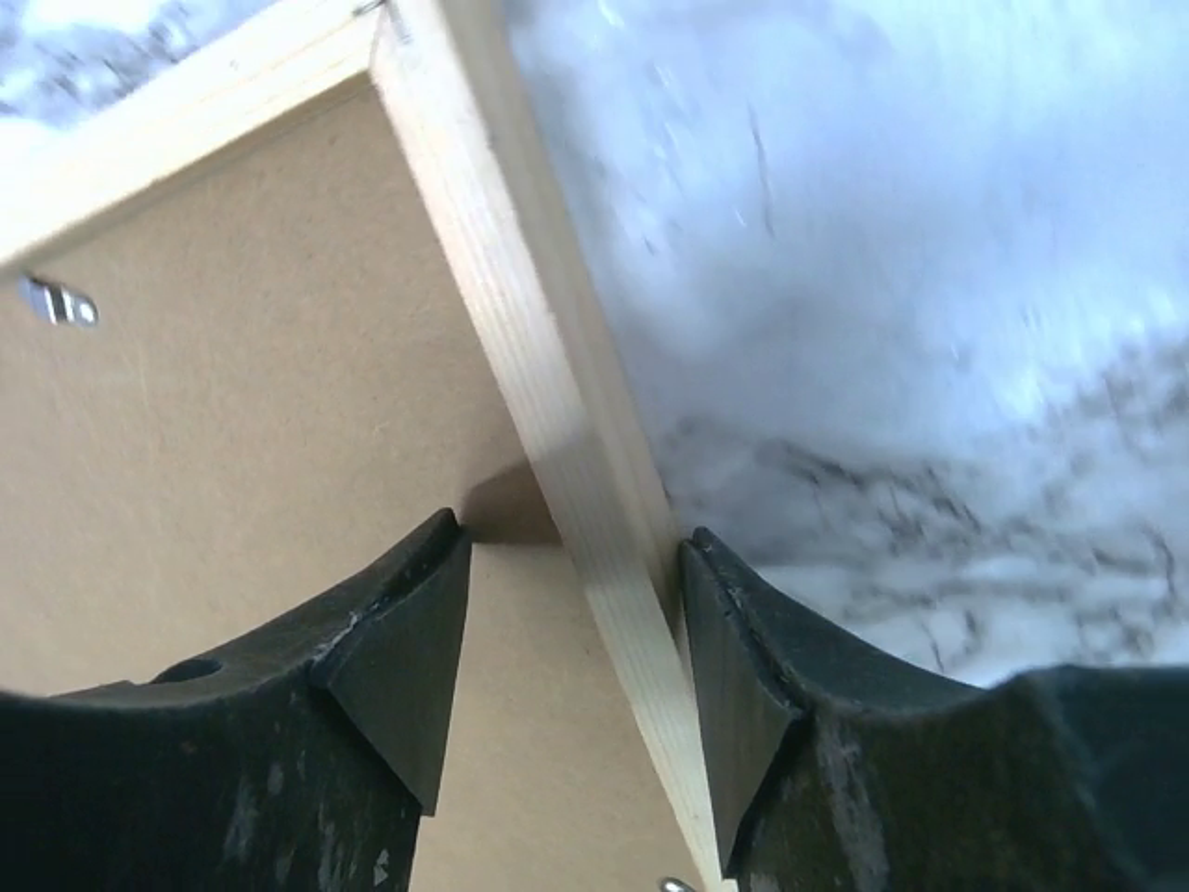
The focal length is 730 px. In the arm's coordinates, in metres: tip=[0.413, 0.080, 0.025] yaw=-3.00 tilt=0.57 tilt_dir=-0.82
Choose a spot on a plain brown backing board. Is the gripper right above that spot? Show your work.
Plain brown backing board: at (279, 394)
Where the gripper would land: (582, 533)
Offset right in the image ~ -0.077 m
Offset up in the image ~ 0.023 m
Image right, in the arm's axes = (cos(yaw), sin(yaw)) = (cos(-3.00), sin(-3.00)) = (-0.990, -0.141)
Image up, in the arm's axes = (-sin(yaw), cos(yaw)) = (0.141, -0.990)
Move = offset right * image right + offset up * image up = -0.077 * (-0.990, -0.141) + 0.023 * (0.141, -0.990) = (0.079, -0.012) m
Goal = tip + move = (0.413, 0.080) + (0.079, -0.012) = (0.492, 0.068) m
Distance to move = sqrt(0.079**2 + (-0.012)**2) = 0.080 m
Lined up (within 0.02 m)? 0.080 >= 0.02, so no
